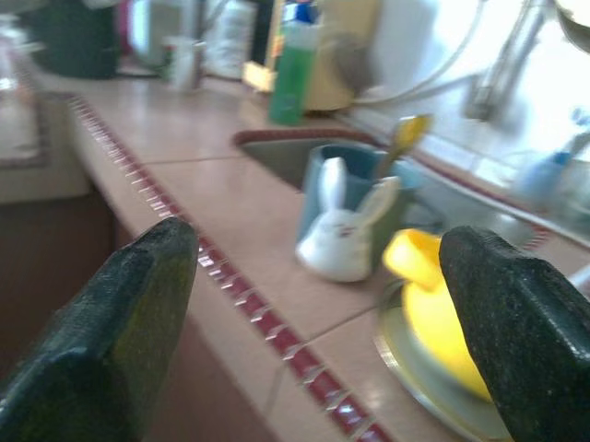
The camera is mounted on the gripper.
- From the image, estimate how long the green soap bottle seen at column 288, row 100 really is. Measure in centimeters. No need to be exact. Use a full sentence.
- In the real world, the longest dimension of the green soap bottle seen at column 288, row 100 is about 17 centimeters.
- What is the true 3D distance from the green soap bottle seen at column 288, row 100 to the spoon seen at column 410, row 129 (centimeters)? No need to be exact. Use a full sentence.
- Taking depth into account, the green soap bottle seen at column 288, row 100 and the spoon seen at column 410, row 129 are 42 centimeters apart.
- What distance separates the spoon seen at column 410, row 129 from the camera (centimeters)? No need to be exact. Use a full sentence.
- By my estimate, the spoon seen at column 410, row 129 is 27 centimeters from the camera.
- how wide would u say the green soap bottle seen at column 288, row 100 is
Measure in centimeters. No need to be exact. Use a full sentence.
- The real width of the green soap bottle seen at column 288, row 100 is roughly 5 centimeters.
